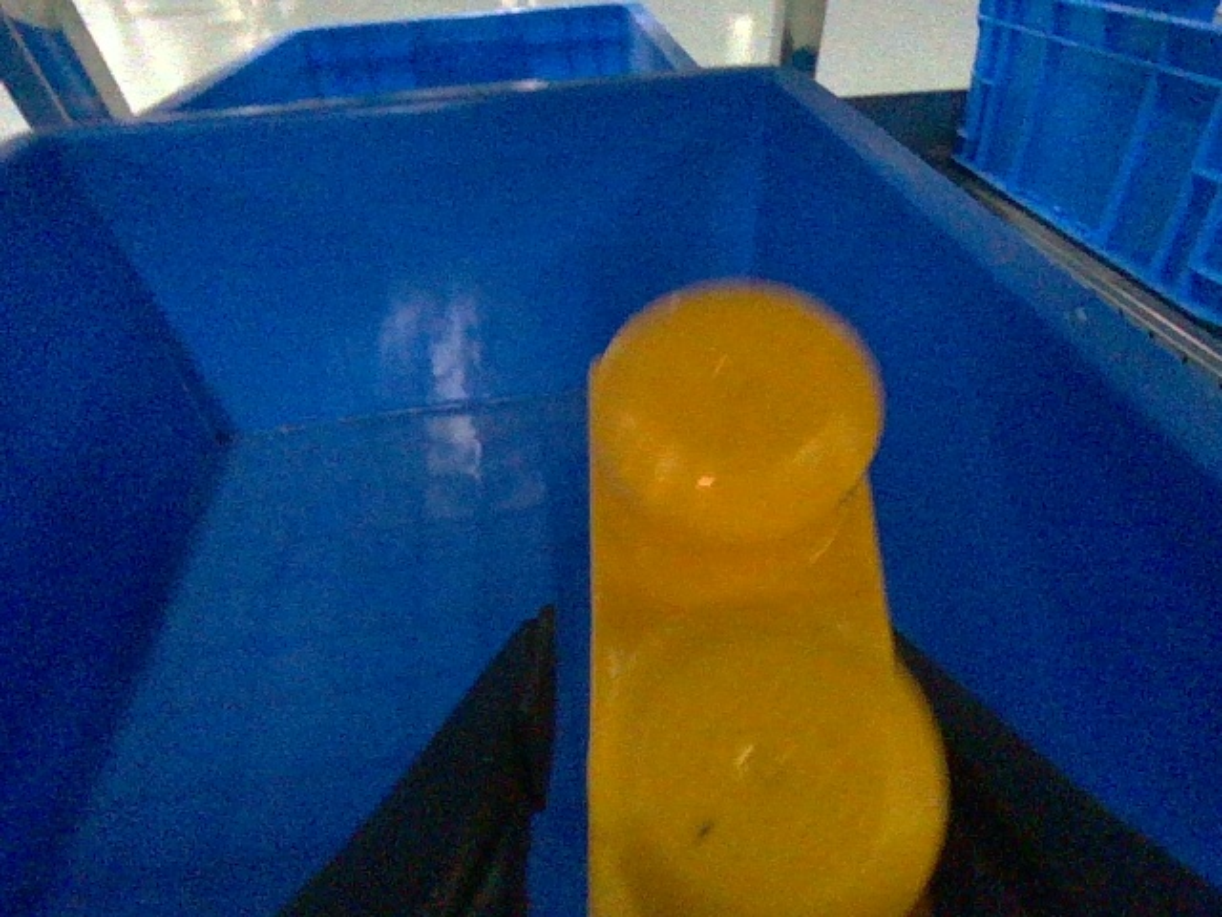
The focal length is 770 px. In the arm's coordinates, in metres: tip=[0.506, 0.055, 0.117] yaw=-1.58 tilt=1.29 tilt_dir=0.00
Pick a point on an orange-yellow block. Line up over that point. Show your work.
Orange-yellow block: at (736, 631)
Spot straight below the gripper: (693, 648)
Gap right in the picture ≈ 0.004 m
Gap up in the picture ≈ -0.013 m (as if seen from straight overhead; perspective puts the point's pixel above the landing spot)
Picture right, in the arm's axes = (cos(yaw), sin(yaw)) = (cos(-1.58), sin(-1.58)) = (-0.009, -1.000)
Picture up, in the arm's axes = (-sin(yaw), cos(yaw)) = (1.000, -0.009)
Move = gap right × picture right + gap up × picture up = 0.004 × (-0.009, -1.000) + (-0.013) × (1.000, -0.009) = (-0.013, -0.004) m
New position = tip + move = (0.506, 0.055) + (-0.013, -0.004) = (0.493, 0.051) m
Distance to move = √((-0.013)² + (-0.004)²) = 0.014 m
Lined up before the move (within 0.02 m)? 0.014 < 0.02, so yes
